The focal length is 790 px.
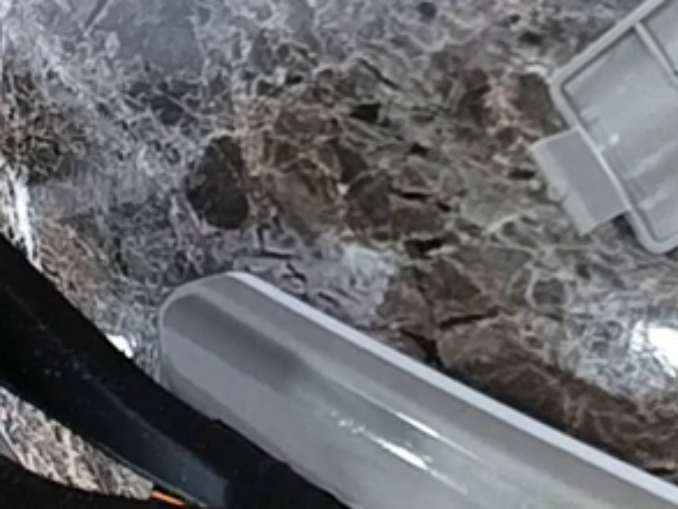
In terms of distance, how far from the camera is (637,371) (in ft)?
0.296

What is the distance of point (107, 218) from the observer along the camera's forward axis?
0.160 metres

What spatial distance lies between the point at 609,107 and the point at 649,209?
12mm

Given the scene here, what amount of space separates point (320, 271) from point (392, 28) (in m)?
0.039

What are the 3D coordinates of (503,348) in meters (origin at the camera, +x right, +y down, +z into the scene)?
(0.022, 0.012, 0.103)

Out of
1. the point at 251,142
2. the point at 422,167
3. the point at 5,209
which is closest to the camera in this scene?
the point at 422,167

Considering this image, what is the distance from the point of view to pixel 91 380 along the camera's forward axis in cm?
10.1

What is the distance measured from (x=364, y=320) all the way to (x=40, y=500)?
0.056m

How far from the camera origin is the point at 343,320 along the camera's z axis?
4.74 inches

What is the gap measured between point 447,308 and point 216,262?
0.048 metres

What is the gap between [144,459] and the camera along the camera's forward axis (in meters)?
0.100

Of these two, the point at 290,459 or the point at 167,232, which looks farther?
the point at 167,232

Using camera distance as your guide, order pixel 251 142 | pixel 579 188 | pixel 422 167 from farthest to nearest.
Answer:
pixel 251 142 → pixel 422 167 → pixel 579 188

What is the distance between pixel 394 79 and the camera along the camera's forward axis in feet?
0.346

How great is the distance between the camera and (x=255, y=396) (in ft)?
0.348

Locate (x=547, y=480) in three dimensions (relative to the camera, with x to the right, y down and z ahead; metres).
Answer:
(0.023, 0.026, 0.086)

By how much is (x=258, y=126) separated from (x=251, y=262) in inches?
0.91

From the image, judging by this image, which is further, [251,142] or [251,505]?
[251,142]

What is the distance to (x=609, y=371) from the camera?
9.3 cm

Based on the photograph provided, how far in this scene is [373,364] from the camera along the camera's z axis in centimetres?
10.3

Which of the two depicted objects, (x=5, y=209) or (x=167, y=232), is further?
(x=5, y=209)

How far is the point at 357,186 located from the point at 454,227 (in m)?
0.017

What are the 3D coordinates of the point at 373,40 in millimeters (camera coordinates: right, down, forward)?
(5, -29, 106)
